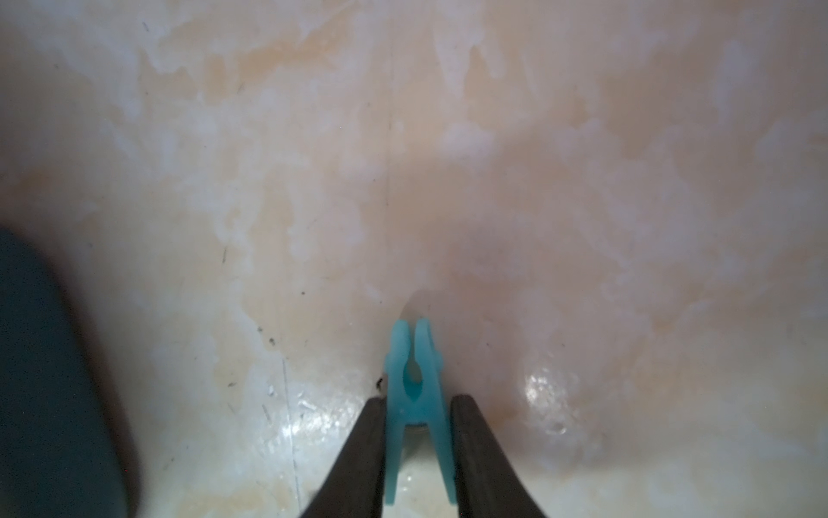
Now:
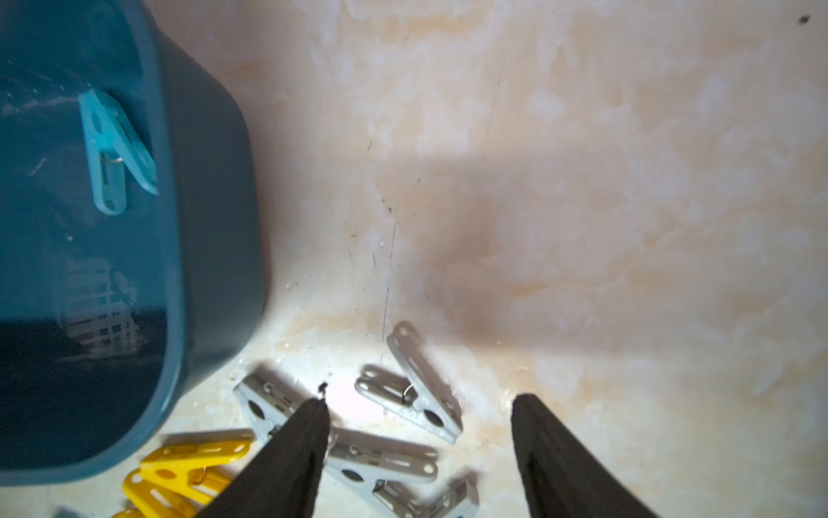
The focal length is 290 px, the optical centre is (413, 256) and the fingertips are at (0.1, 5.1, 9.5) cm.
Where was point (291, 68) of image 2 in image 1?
[92, 165]
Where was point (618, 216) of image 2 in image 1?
[608, 296]
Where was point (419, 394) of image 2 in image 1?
out of view
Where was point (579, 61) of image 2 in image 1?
[508, 66]
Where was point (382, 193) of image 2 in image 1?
[256, 319]
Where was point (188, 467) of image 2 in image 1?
out of view
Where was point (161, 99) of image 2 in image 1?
out of view
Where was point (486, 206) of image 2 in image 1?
[407, 313]
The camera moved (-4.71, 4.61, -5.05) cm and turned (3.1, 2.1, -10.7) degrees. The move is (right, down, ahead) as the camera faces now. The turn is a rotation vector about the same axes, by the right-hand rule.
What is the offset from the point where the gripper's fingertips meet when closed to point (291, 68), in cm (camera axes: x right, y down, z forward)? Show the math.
In image 1: (92, 165)
Lens distortion: small
With the camera's turn undone = (92, 165) rotated by (-3.1, -2.1, 10.7) degrees = (97, 119)
Parallax in x = 97 - 291 = -194 px
Pixels from centre = 97 - 413 = -316 px
Depth = (focal length × move right - pixels from centre × move ahead) / parallax = (290 × (-4.71) - (-316) × (-5.05)) / (-194) = (-1365.9 - 1595.8) / (-194) = -2961.7 / (-194) = 15.3 cm
Right of the camera ≈ -6.5 cm
Down from the camera ≈ -9.2 cm
Offset = (right, down, depth) - fingertips = (-6.5, -9.2, 15.3) - (0.1, 5.1, 9.5) = (-6.6, -14.3, 5.8) cm
Between the fingers? no
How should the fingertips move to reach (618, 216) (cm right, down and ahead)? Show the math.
In image 1: (608, 296)
Lens distortion: small
With the camera's turn undone = (608, 296) rotated by (-3.1, -2.1, 10.7) degrees = (583, 345)
Parallax in y = 345 - 216 = 129 px
Pixels from centre = 345 - 256 = 89 px
Depth = (focal length × move down - pixels from centre × move ahead) / parallax = (290 × 4.61 - 89 × (-5.05)) / 129 = (1336.9 - (-449.45)) / 129 = 1786.35 / 129 = 13.8 cm
Right of the camera ≈ 9.7 cm
Down from the camera ≈ -1.7 cm
Offset = (right, down, depth) - fingertips = (9.7, -1.7, 13.8) - (0.1, 5.1, 9.5) = (9.6, -6.8, 4.3) cm
Between the fingers? no
